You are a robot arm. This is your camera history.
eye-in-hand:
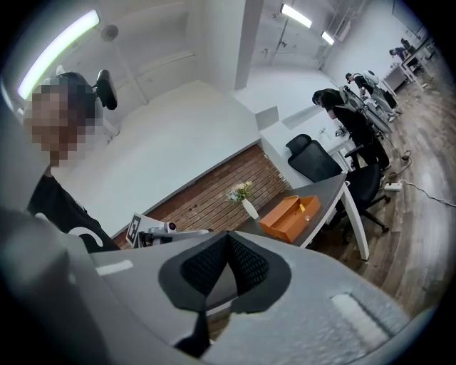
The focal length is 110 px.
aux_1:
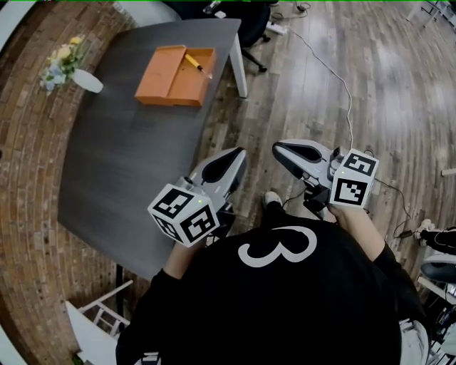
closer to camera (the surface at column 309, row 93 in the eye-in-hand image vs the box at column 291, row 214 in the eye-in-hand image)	the box at column 291, row 214 in the eye-in-hand image
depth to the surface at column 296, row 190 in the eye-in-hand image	836mm
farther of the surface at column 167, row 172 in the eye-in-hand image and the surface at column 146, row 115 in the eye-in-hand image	the surface at column 146, row 115 in the eye-in-hand image
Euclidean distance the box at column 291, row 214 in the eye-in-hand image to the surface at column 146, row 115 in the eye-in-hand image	1975mm
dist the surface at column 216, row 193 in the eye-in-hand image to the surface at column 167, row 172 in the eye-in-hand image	555mm
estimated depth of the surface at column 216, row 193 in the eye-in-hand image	1145mm
